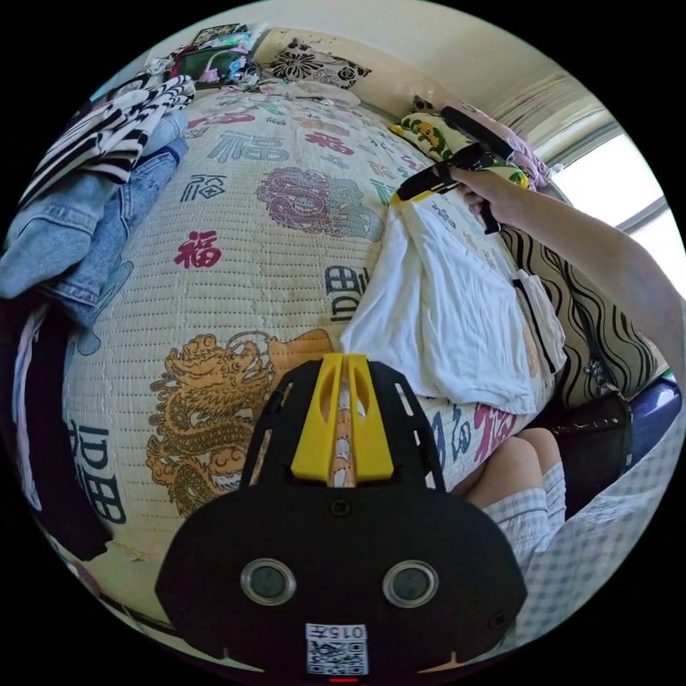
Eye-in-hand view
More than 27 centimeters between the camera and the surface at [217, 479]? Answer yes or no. no
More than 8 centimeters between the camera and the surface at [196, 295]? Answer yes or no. yes
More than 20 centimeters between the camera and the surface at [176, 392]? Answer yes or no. no
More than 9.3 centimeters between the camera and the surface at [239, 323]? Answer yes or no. yes
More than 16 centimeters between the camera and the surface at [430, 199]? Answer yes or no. yes
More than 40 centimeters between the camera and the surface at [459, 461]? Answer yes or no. no
